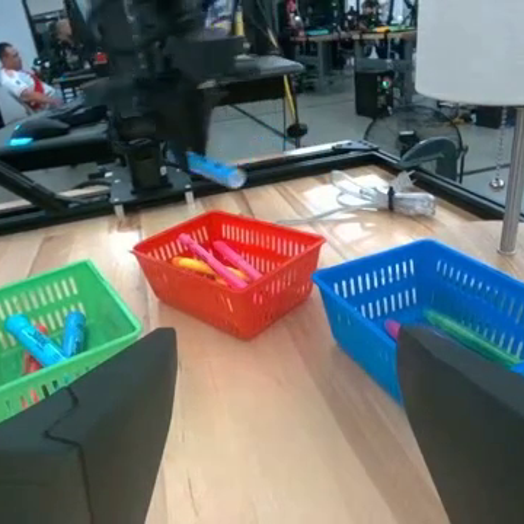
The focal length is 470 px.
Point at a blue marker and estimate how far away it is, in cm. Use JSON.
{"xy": [37, 342], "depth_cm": 36.7}
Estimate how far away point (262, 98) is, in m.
1.041
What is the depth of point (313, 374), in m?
0.342
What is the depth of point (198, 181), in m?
0.758
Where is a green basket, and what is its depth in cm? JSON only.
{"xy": [66, 290], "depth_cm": 42.7}
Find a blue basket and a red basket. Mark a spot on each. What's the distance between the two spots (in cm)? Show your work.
Blue basket: pixel (418, 277), depth ≈ 38.7 cm
Red basket: pixel (275, 248), depth ≈ 45.6 cm
Difference in the image plane ≈ 11.6 cm
Depth difference = 45.6 − 38.7 = 6.9 cm
Total distance = √(difference in the image plane² + depth difference²) = √(11.6² + 6.9²) = 13.5 cm
